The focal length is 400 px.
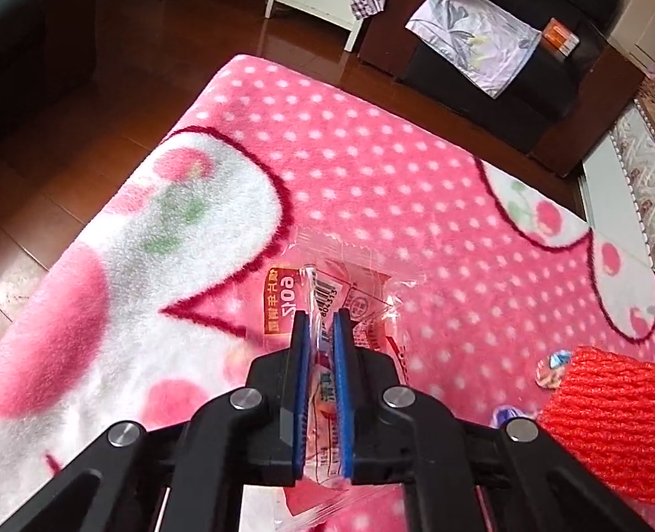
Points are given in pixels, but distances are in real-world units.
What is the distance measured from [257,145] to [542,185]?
4.214 feet

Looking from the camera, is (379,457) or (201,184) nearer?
(379,457)

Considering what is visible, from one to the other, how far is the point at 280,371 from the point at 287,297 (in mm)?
46

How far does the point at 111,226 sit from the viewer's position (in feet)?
0.582

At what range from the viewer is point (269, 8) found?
130.1cm

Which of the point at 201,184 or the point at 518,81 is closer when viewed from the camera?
the point at 201,184

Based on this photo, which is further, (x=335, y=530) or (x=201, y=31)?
(x=201, y=31)

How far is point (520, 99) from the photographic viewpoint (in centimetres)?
112.2

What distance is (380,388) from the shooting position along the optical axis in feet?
0.297

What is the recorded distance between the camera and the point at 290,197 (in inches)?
9.04

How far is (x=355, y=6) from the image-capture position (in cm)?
111.7

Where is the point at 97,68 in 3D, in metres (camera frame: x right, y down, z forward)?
(-0.698, -0.575, 0.933)

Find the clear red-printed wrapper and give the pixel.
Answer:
(326, 302)

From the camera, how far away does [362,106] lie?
0.280 m

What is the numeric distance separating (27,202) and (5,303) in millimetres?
238

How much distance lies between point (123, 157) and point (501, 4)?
1456 mm

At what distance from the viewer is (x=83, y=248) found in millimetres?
167

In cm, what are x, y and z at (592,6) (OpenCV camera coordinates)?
(114.5, -105.9, 112.2)
